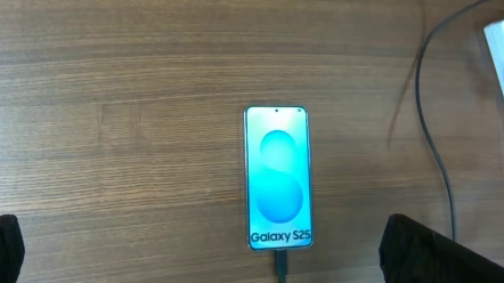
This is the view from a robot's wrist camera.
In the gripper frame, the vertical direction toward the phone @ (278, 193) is down.
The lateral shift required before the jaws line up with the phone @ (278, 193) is 7.6 centimetres right.
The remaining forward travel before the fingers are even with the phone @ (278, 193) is 23.2 centimetres.
